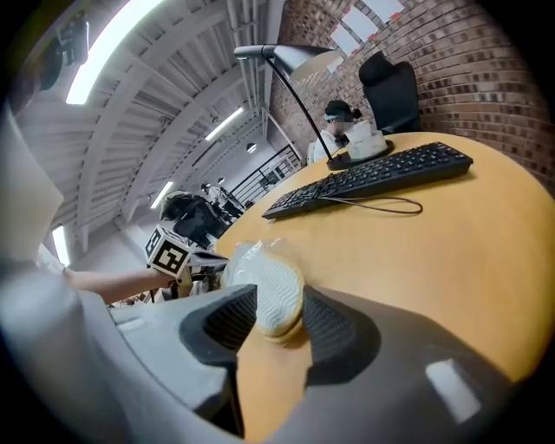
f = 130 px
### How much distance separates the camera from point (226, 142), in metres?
4.262 metres from the camera.

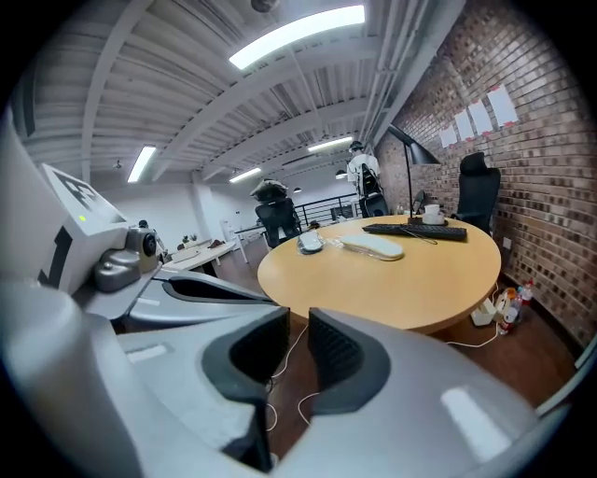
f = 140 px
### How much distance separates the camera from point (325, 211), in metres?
4.971 metres from the camera.

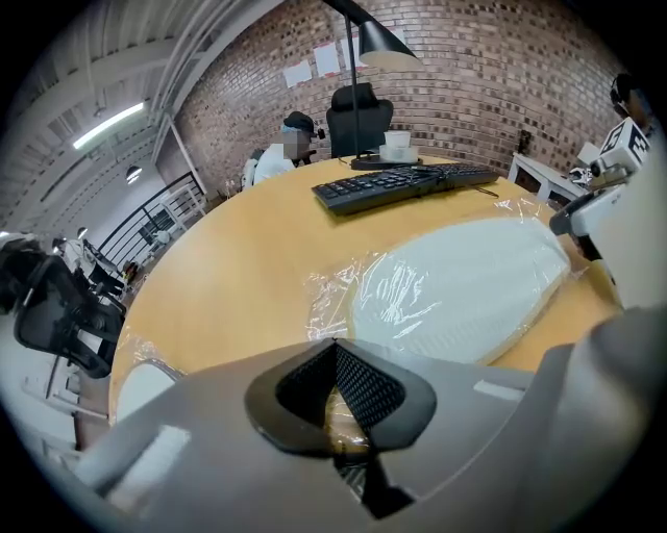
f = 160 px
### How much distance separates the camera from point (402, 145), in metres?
0.345 metres from the camera.

